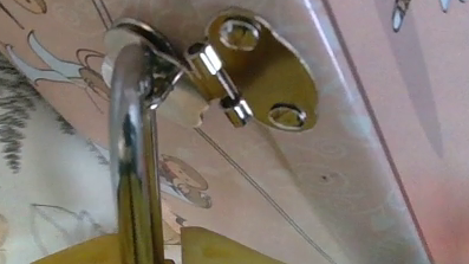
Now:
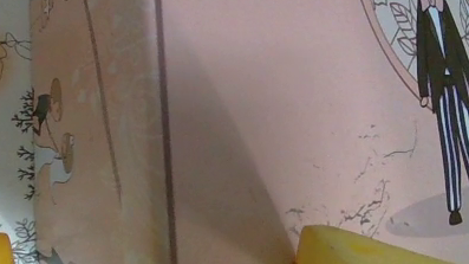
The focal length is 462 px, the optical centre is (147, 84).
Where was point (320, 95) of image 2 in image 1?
out of view
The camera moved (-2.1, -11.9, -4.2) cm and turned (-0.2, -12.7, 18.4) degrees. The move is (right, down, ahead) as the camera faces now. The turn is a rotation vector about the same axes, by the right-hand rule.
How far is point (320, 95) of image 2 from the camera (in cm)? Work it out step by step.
Same point in image 1: out of view, so can't triangulate
Estimated depth ≈ 11.1 cm
